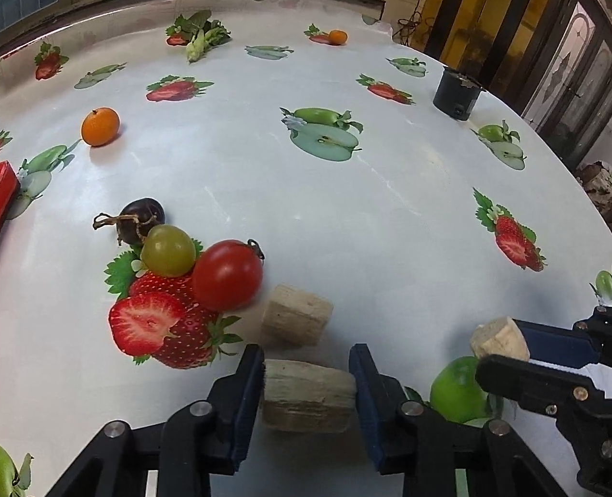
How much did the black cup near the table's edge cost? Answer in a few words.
Can't tell from the photo.
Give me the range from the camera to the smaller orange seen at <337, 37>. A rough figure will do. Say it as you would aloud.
four hundred sixty-eight millimetres
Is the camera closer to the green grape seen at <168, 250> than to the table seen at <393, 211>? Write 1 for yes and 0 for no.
1
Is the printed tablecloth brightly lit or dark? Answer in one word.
Bright
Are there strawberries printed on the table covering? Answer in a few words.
Yes, there are strawberry prints.
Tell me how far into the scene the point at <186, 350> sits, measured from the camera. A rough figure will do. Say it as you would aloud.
one hundred twenty-two millimetres
